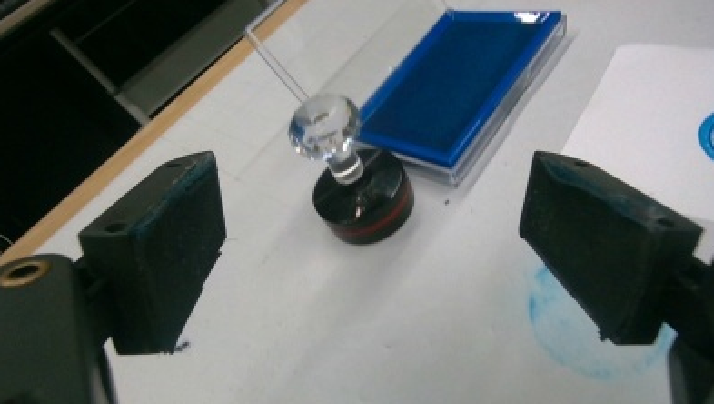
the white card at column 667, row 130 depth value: 18.7 cm
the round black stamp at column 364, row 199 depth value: 20.1 cm
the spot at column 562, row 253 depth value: 9.1 cm
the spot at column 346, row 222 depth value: 20.2 cm
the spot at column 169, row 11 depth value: 146.9 cm
